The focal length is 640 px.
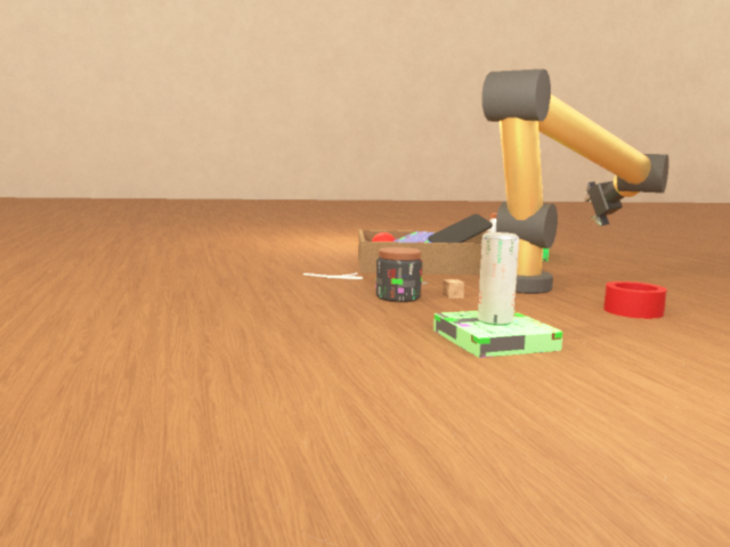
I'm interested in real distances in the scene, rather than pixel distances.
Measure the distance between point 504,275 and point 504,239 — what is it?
0.052 m

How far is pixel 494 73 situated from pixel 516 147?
0.147m

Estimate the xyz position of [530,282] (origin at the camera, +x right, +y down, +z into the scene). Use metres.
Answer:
(0.344, 0.018, 1.321)

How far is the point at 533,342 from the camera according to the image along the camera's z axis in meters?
0.908

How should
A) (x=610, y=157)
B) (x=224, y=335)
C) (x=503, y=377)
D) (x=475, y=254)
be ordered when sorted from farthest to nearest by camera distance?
(x=475, y=254)
(x=610, y=157)
(x=224, y=335)
(x=503, y=377)

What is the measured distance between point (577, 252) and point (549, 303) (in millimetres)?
815

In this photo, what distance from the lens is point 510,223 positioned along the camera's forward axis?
1333 millimetres

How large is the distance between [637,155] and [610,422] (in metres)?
0.993

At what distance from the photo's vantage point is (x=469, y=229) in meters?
1.606

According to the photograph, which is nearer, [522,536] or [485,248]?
[522,536]

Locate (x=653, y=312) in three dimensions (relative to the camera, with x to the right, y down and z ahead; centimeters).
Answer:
(51.4, 7.0, 113.7)

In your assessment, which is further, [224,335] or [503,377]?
[224,335]

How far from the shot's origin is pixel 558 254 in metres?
1.925

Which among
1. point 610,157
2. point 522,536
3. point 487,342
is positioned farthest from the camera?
point 610,157

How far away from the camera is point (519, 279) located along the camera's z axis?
132.4 cm

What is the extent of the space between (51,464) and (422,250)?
107.9 centimetres

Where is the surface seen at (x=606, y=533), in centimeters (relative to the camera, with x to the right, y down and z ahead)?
(17.7, 19.1, 46.8)

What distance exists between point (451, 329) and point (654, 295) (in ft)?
1.387

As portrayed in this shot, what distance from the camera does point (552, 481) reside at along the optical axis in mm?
544

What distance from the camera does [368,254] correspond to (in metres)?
1.522

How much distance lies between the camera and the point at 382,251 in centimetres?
121.9

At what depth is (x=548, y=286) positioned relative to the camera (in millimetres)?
1339
